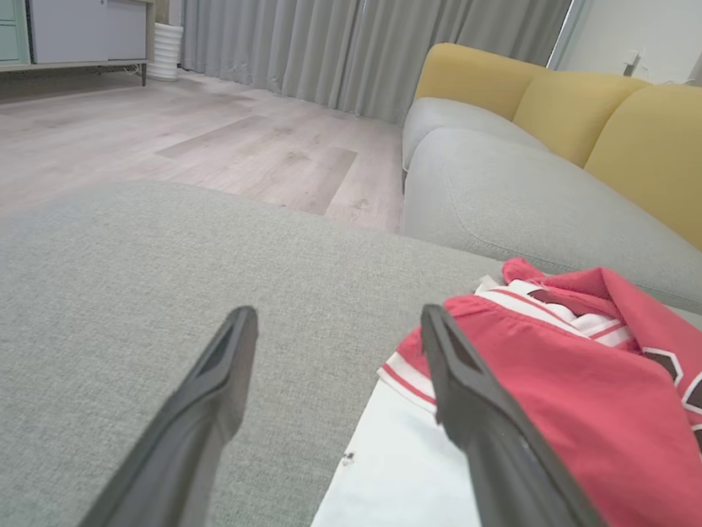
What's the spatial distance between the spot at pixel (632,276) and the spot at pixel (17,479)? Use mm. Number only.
741
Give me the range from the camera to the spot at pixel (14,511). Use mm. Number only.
143
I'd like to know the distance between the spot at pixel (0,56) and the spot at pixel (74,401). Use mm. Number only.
2152
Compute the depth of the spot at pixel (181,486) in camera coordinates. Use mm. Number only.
60
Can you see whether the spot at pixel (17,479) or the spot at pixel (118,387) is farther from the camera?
spot at pixel (118,387)
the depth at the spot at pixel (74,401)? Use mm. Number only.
186
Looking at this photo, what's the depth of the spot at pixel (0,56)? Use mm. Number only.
1625
